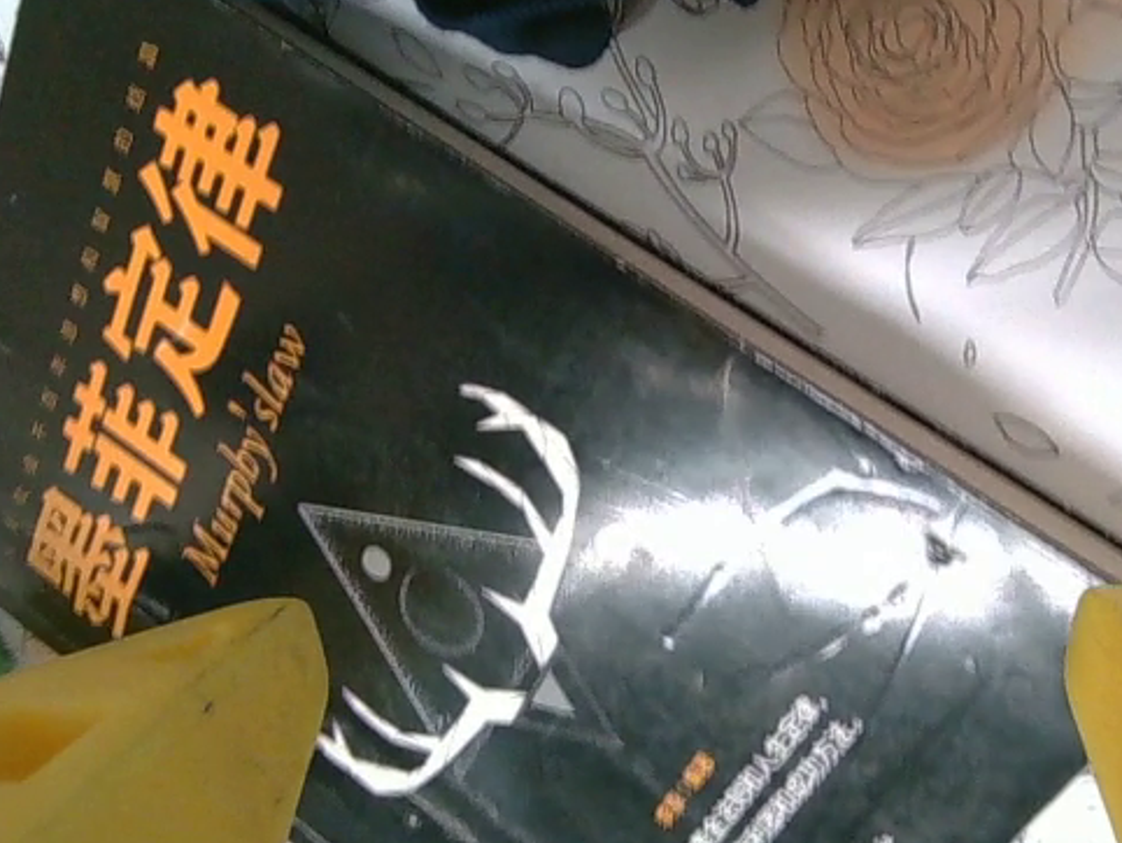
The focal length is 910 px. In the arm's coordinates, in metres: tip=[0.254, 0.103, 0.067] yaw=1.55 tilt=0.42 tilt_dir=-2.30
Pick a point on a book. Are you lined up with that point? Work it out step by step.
Book: at (643, 583)
Spot straight below the gripper: (780, 491)
Offset right in the image ≈ -0.022 m
Offset up in the image ≈ -0.018 m
Image right, in the arm's axes = (cos(yaw), sin(yaw)) = (cos(1.55), sin(1.55)) = (0.021, 1.000)
Image up, in the arm's axes = (-sin(yaw), cos(yaw)) = (-1.000, 0.021)
Move = offset right × image right + offset up × image up = -0.022 × (0.021, 1.000) + (-0.018) × (-1.000, 0.021) = (0.018, -0.022) m
Target = tip + move = (0.254, 0.103) + (0.018, -0.022) = (0.272, 0.081) m
Distance to move = √(0.018² + (-0.022)²) = 0.028 m
Lined up (within 0.02 m)? 0.028 ≥ 0.02, so no
